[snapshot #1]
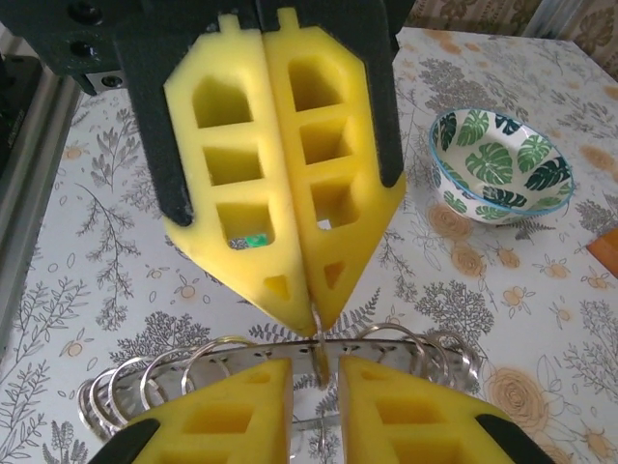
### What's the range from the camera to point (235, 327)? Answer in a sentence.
That's 245 millimetres.

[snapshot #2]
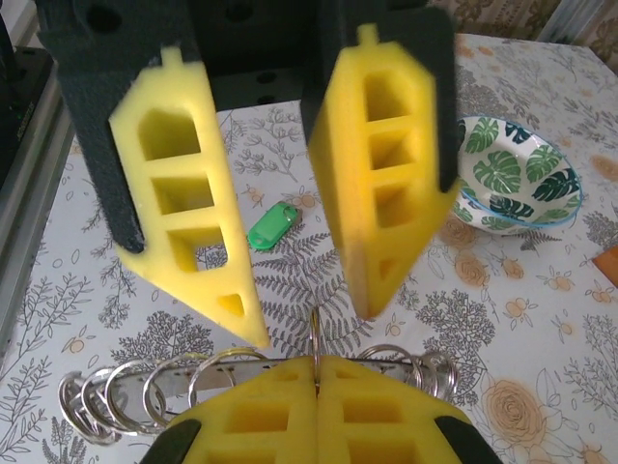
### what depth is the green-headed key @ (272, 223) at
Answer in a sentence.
I'd say 292 millimetres.

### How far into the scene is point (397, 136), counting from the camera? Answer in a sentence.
That's 84 millimetres.

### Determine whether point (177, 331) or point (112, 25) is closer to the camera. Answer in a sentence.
Point (112, 25) is nearer.

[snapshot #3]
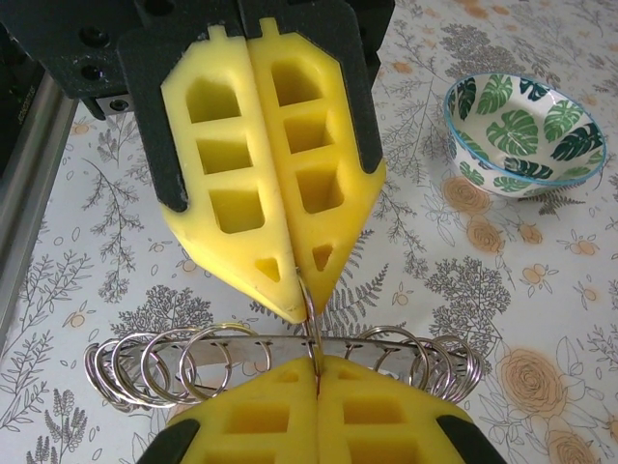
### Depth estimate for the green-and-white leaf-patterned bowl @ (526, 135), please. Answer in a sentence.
The green-and-white leaf-patterned bowl @ (526, 135) sits about 327 millimetres away.

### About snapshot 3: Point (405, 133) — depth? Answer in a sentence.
Its depth is about 345 millimetres.

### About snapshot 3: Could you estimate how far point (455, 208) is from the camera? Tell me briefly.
About 301 millimetres.

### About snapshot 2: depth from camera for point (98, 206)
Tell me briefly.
About 282 millimetres from the camera.

